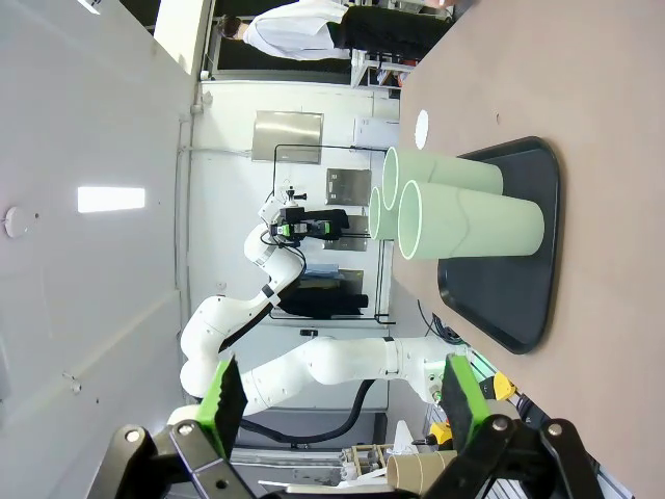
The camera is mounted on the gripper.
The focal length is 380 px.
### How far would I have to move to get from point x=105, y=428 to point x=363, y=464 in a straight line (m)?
2.17 m

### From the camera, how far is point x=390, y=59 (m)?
2.69 m

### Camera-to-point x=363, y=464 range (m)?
2.95 m

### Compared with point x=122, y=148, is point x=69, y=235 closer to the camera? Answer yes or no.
yes

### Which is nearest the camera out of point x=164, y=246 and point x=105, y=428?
point x=105, y=428

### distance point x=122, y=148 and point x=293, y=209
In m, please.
2.46 m

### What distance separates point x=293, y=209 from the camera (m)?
0.94 m

